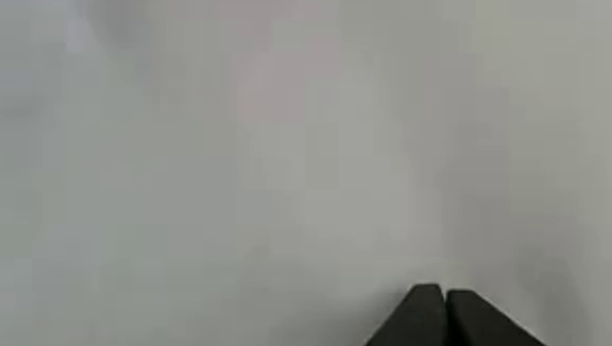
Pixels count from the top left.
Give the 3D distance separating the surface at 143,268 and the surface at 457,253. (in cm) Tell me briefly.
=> ~5.0 cm
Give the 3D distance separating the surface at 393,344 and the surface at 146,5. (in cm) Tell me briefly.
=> ~7.6 cm
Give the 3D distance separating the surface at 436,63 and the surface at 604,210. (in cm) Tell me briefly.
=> ~3.9 cm
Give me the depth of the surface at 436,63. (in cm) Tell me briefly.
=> About 12.1 cm from the camera.
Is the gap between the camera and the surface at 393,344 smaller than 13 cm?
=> yes
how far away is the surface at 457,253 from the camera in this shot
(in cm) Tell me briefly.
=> The depth is 11.0 cm.
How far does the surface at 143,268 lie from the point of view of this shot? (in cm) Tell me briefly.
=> About 11.0 cm.
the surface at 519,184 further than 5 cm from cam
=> yes
